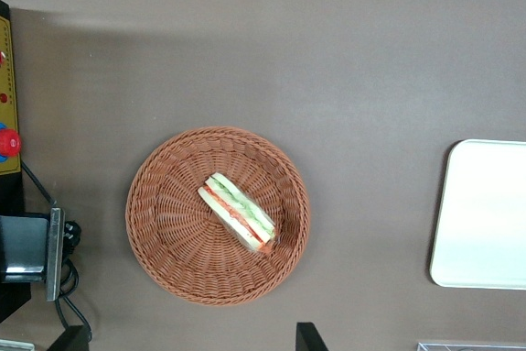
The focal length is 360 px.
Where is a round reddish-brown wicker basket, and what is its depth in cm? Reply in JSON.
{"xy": [184, 246], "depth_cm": 61.9}
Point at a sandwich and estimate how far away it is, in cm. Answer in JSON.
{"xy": [241, 214], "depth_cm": 52.0}
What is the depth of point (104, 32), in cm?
56.3
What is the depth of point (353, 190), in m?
0.62
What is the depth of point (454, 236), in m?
0.63
